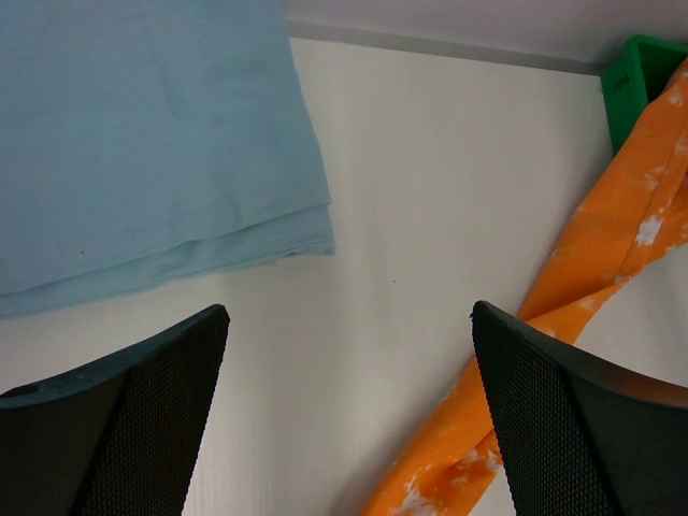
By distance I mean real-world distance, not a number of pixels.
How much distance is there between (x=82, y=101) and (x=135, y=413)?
0.360 metres

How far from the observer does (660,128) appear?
19.46 inches

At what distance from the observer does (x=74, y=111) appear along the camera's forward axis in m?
0.350

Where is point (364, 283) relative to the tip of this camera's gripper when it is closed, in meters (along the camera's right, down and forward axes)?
(0.017, 0.005, 0.276)

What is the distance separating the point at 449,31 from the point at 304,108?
0.756 ft

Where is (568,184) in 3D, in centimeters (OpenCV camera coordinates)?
(27.5, -9.5, 52.7)

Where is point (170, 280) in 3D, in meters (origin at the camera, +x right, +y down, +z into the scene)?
(-0.161, 0.019, 0.376)

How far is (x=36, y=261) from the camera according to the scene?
0.324 metres

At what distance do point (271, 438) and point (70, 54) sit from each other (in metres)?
0.369

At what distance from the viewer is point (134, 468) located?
86mm

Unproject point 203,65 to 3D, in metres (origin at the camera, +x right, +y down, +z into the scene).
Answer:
(-0.129, -0.171, 0.369)

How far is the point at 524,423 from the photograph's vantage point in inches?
4.09

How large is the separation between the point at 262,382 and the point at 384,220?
201mm

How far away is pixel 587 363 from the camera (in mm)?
89

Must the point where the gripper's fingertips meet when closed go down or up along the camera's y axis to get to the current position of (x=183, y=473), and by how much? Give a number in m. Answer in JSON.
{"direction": "down", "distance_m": 0.038}

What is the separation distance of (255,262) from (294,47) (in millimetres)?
250

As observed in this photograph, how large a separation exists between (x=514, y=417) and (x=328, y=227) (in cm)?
31.0

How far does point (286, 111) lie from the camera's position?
0.405 meters

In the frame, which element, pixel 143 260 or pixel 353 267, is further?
pixel 353 267

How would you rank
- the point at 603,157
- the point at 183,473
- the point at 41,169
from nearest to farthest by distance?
1. the point at 183,473
2. the point at 41,169
3. the point at 603,157

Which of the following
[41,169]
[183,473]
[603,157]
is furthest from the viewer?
[603,157]

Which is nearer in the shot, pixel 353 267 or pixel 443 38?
pixel 353 267

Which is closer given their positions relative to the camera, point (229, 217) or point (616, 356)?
point (229, 217)

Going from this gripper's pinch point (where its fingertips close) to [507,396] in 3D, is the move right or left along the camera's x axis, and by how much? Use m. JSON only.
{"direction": "right", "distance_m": 0.045}

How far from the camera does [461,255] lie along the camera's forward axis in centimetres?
46.3

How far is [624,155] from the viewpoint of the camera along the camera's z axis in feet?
1.645

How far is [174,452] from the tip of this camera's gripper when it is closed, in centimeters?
6.8
